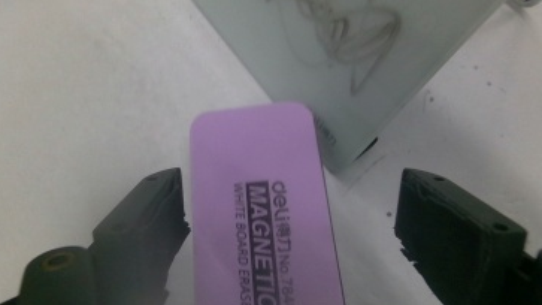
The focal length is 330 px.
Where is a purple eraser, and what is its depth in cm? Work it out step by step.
Location: (269, 290)
Edges: (194, 228), (330, 224)
Size in the image = √((330 - 194)² + (228 - 224)²) = 136 px
Actual size ≈ 4.8 cm
Distance = focal length · actual size / size in the image = 330 · 4.8 / 136 = 11.6 cm
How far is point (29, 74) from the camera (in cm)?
17.8
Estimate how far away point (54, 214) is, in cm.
15.1
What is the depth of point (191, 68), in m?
0.174
